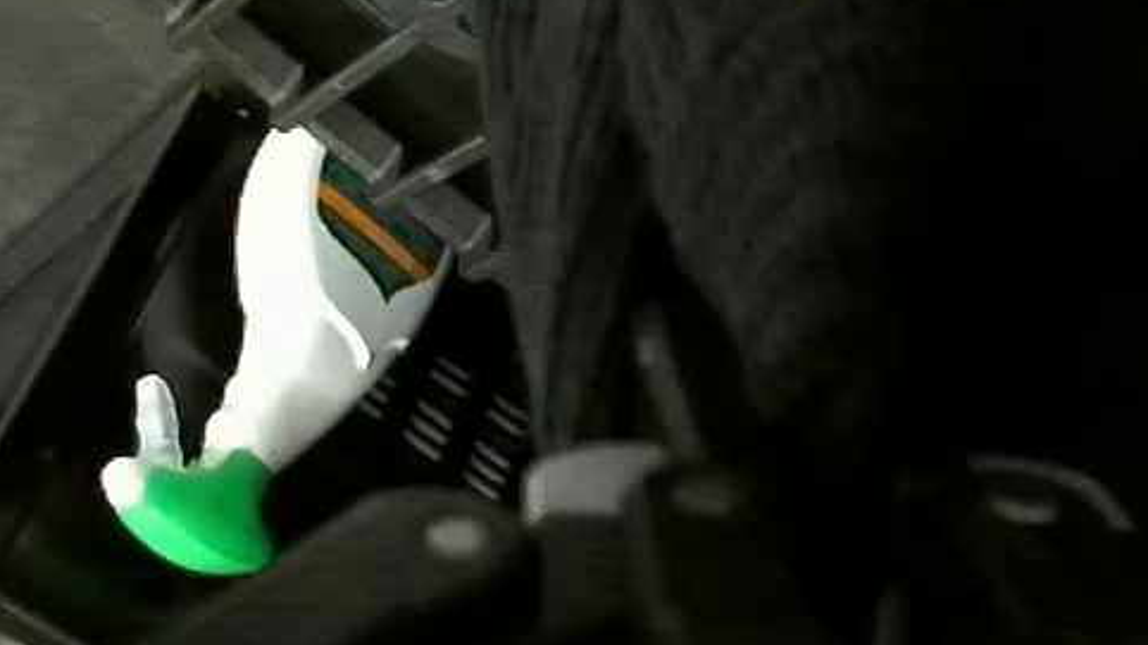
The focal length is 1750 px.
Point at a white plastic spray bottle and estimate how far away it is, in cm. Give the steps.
Position in the image: (341, 262)
Edge pixels: (173, 563), (366, 188)
Size in pixels = √((366 - 173)² + (563 - 188)²) = 422 px
True size ≈ 19.7 cm
Distance = focal length · true size / size in pixels = 1750 · 19.7 / 422 = 81.7 cm
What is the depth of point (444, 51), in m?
0.724
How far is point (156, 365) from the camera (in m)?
0.849
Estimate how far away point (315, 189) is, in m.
0.821
